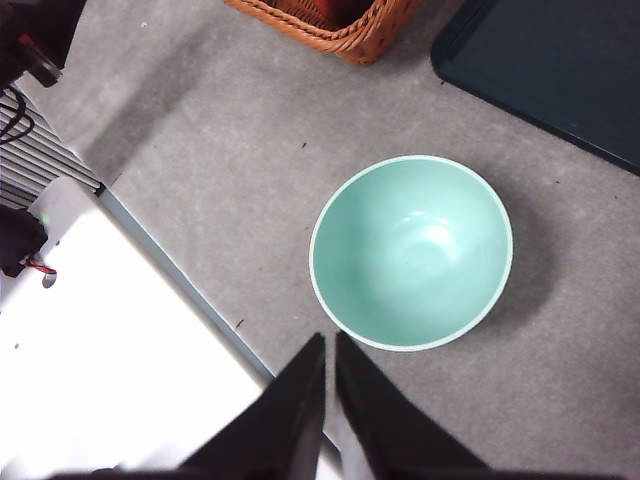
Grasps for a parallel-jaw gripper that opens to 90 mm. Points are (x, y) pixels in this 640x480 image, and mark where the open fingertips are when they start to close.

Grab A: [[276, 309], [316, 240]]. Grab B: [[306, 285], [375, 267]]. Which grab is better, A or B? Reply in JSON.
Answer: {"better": "B", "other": "finger_hits_object"}

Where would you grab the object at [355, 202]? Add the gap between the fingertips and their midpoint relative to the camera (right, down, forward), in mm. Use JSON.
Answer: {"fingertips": [[440, 241], [507, 174]], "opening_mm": 60, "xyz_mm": [93, -19, 289]}

